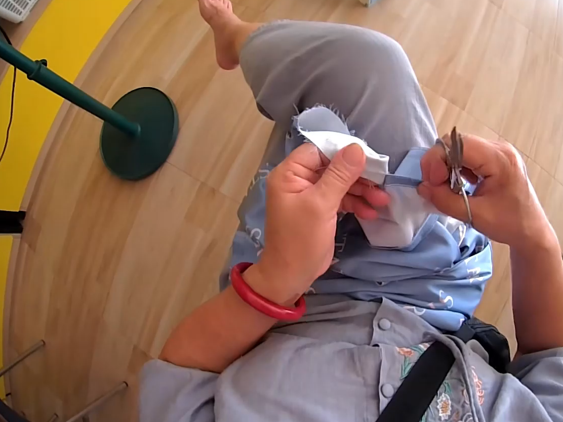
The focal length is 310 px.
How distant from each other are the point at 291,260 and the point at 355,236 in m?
0.12

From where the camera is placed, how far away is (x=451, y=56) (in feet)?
2.79

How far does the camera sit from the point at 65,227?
36.83 inches

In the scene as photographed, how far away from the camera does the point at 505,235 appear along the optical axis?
0.611 feet

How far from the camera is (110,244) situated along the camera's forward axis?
0.92 m

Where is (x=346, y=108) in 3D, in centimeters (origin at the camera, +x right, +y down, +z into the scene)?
(5.8, -9.5, 27.0)

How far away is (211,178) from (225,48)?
1.437 ft

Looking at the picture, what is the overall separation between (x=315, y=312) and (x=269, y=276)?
0.341 ft

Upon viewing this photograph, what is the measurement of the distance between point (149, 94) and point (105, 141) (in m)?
0.22

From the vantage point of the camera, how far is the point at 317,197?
20.9 cm

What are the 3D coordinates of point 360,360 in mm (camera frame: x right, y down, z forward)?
(61, 124, 229)

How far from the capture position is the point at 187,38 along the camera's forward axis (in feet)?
3.08

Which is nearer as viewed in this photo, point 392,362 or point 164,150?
point 392,362

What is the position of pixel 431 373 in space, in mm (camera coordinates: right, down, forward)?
(120, 139, 211)

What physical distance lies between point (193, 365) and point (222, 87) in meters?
0.81

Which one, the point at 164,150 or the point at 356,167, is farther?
the point at 164,150

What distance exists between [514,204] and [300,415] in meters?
0.22

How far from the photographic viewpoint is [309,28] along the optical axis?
304 millimetres

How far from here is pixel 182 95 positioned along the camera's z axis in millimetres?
918

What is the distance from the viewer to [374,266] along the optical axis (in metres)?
0.30
